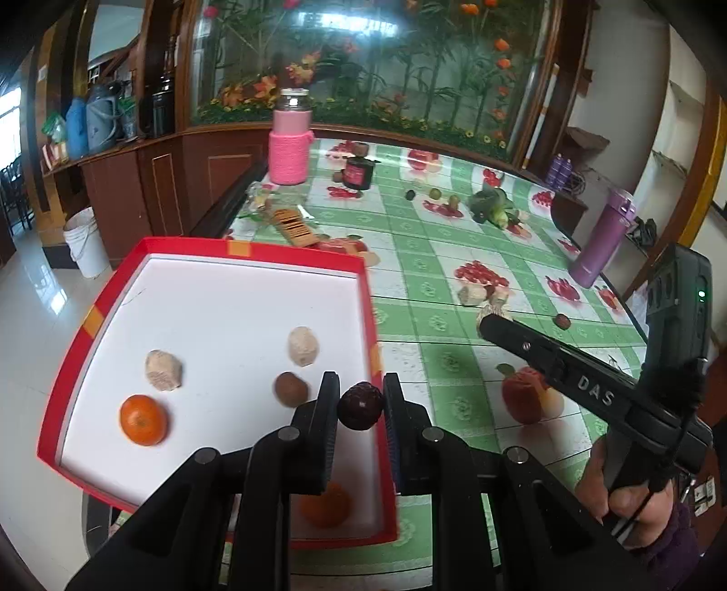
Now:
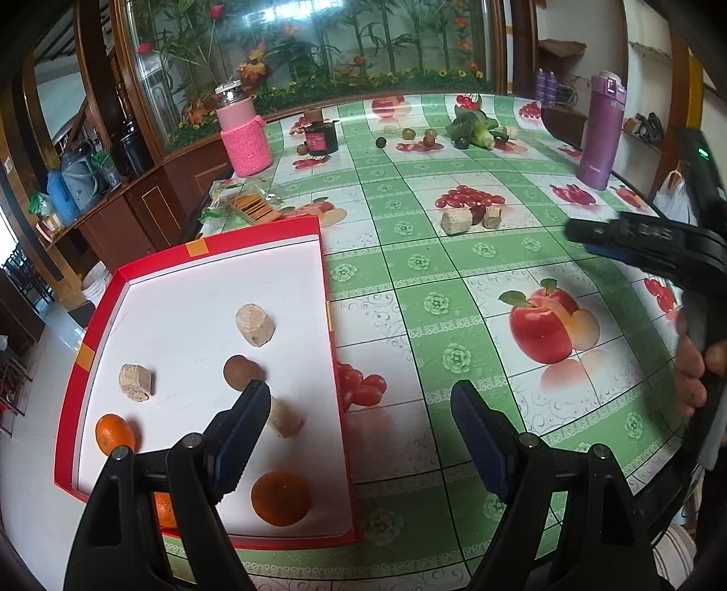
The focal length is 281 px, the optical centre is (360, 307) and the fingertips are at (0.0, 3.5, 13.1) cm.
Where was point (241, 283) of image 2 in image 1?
[282, 299]
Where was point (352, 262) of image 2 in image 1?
[384, 308]
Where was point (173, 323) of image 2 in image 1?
[205, 318]
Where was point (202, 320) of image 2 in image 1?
[239, 324]
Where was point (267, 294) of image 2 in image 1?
[309, 319]
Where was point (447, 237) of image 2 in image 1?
[461, 306]
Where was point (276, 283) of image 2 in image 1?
[317, 310]
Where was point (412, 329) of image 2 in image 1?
[431, 379]
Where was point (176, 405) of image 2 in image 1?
[207, 406]
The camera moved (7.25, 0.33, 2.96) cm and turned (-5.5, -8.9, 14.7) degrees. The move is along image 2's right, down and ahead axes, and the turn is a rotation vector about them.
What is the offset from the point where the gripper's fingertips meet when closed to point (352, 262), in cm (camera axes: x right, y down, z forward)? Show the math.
In image 1: (384, 308)
Lens distortion: small
With the camera's turn undone = (384, 308) rotated by (5.5, 8.9, -14.7) degrees = (425, 269)
Parallax in x = 425 - 352 = 73 px
Pixels from centre = 425 - 360 = 65 px
Depth = (focal length * move right - pixels from centre * move ahead) / parallax = (281 * 7.25 - 65 * 2.96) / 73 = (2037.25 - 192.4) / 73 = 1844.85 / 73 = 25.3 cm
Right of the camera = (x - centre x) * depth / focal length = (352 - 360) * 25.3 / 281 = -0.7 cm
Down from the camera = (y - centre y) * depth / focal length = (262 - 307) * 25.3 / 281 = -4.1 cm
Offset = (right, down, depth) - fingertips = (-0.7, -4.1, 25.3) - (0.0, 3.5, 13.1) = (-0.7, -7.6, 12.2) cm
If I closed now, would that point be between the fingertips? no
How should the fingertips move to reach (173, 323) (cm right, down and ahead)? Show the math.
In image 1: (205, 318)
Lens distortion: too large to triangulate
Depth ~ 21.6 cm
Right of the camera ~ -17.2 cm
Down from the camera ~ 1.5 cm
Offset = (right, down, depth) - fingertips = (-17.2, 1.5, 21.6) - (0.0, 3.5, 13.1) = (-17.2, -2.0, 8.5) cm
If I closed now, would that point be between the fingertips? no
